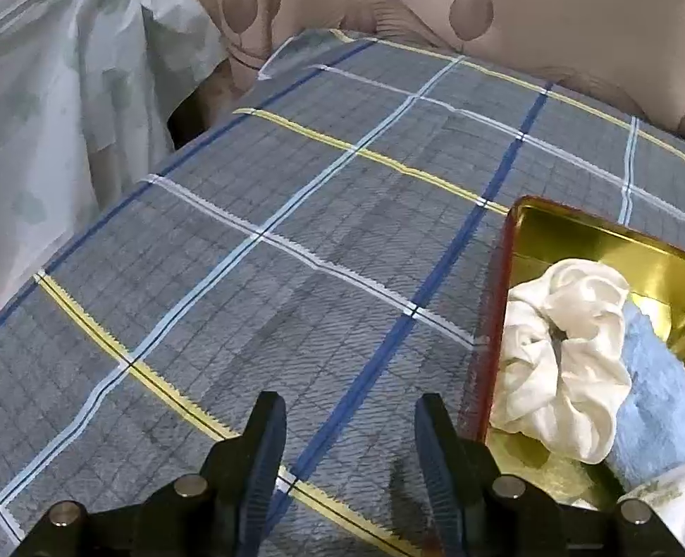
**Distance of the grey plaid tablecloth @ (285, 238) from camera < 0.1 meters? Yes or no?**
No.

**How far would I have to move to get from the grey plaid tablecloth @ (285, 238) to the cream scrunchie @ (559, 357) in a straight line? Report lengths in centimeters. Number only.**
16.6

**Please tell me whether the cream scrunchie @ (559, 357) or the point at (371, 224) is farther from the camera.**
point at (371, 224)

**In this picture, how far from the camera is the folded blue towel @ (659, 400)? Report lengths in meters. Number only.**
0.156

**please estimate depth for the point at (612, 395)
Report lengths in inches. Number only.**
5.8

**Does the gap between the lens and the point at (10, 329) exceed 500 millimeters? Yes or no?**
No.

